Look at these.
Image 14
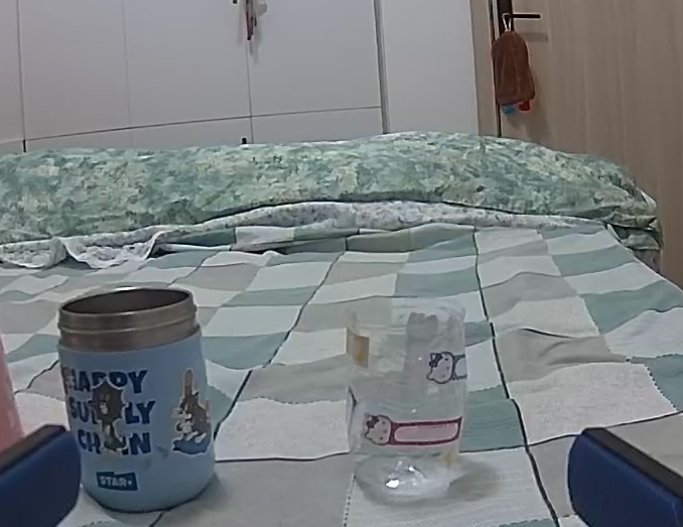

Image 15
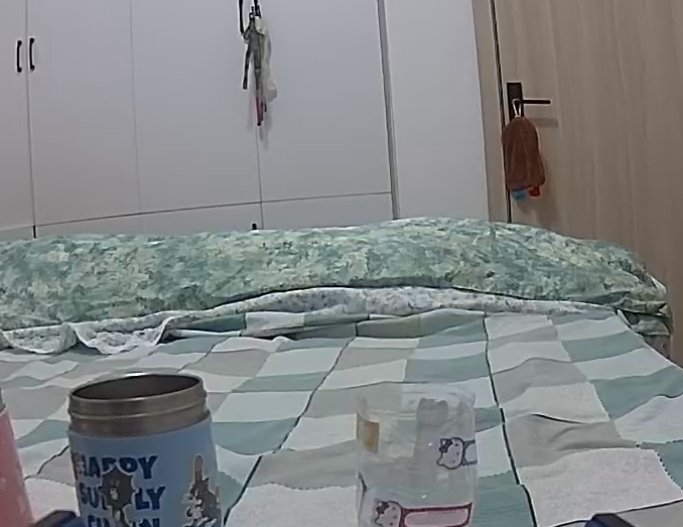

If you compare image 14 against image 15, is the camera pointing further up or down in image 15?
up
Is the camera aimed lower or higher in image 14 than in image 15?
lower
